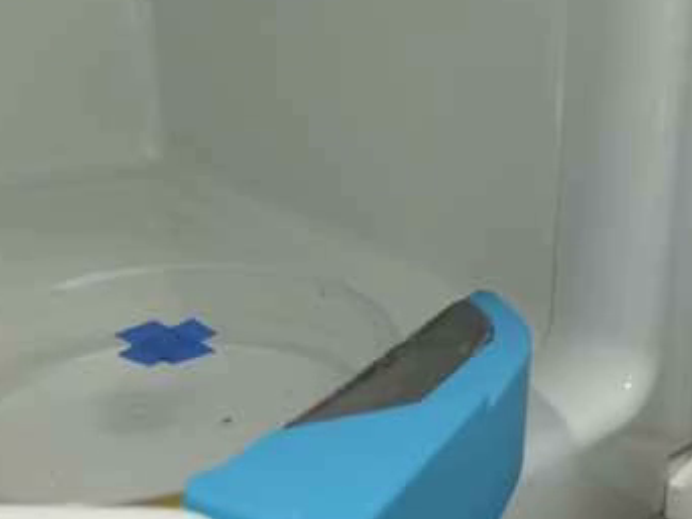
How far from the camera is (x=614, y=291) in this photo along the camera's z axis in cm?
18.6

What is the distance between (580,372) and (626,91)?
6.5 centimetres

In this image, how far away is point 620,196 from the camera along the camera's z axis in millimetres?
178

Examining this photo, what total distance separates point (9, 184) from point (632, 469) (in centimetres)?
27.7

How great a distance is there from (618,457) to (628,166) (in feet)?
0.216

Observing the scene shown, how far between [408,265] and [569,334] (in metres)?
0.073

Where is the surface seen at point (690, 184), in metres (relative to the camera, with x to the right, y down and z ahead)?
(0.069, -0.015, 0.169)

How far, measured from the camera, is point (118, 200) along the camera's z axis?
13.84 inches

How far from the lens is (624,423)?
7.48 inches

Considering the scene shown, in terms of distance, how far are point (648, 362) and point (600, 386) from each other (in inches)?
0.50

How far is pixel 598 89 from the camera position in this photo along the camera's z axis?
176 mm

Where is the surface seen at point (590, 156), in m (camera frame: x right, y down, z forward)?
(0.052, -0.022, 0.182)

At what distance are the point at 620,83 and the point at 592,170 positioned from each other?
0.020 m

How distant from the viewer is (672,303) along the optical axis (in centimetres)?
18.0

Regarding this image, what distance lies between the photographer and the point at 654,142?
0.169m

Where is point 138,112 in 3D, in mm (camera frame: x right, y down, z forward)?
(-88, -63, 387)

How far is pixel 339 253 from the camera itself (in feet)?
0.936

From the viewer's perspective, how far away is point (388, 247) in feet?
0.888
